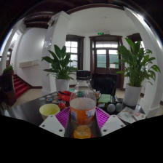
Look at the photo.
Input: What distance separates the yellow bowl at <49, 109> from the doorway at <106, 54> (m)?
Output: 3.70 m
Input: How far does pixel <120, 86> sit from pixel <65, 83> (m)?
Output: 3.27 m
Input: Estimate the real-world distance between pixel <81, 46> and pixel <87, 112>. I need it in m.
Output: 3.82 m
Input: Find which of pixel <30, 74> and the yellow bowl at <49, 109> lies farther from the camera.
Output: pixel <30, 74>
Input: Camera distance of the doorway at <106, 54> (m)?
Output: 3.20 m
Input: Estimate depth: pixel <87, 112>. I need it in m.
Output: 0.10 m
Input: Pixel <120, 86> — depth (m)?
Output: 2.98 m
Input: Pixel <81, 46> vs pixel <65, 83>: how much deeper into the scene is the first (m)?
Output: 2.69 m
